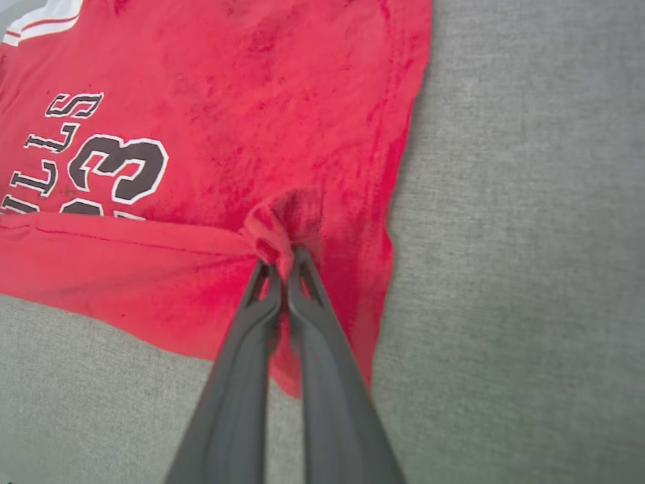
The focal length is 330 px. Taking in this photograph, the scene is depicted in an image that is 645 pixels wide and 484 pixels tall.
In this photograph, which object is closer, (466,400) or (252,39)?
(466,400)

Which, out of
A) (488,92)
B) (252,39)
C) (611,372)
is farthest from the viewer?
(252,39)

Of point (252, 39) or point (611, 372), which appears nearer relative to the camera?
point (611, 372)

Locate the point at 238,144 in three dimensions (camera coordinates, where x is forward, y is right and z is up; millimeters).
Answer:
(168, -44, 52)

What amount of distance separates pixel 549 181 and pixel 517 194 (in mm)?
12

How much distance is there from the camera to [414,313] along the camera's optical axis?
13.3 cm

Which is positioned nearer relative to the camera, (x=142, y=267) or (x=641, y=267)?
(x=641, y=267)

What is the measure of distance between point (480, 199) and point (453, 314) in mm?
46

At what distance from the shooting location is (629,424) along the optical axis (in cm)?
11.1

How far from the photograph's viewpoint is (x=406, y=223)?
141 millimetres

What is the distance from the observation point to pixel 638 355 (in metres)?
0.11

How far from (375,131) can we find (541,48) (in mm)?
78

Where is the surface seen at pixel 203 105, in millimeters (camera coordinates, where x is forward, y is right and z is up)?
(178, -67, 77)

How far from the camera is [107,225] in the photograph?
0.529ft

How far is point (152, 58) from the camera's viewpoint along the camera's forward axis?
0.20m

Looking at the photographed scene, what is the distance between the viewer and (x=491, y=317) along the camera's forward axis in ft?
0.41

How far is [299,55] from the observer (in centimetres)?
17.5

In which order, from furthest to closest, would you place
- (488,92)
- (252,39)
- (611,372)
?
1. (252,39)
2. (488,92)
3. (611,372)

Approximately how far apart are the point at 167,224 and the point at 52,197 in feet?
0.41

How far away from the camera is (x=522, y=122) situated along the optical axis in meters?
0.14

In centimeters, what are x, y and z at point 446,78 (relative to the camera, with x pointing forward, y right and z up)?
(15.4, 5.6, 7.4)

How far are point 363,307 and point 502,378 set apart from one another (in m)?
0.05

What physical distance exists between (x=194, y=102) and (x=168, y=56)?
0.143 feet
